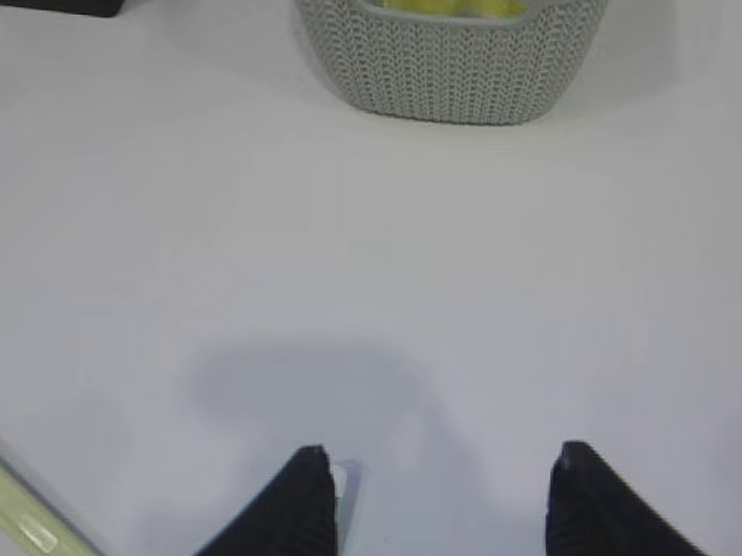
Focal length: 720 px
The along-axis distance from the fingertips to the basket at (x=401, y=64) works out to 0.25 meters.
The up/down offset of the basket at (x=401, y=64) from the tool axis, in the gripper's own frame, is 0.04 meters up.
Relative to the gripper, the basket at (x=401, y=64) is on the left.
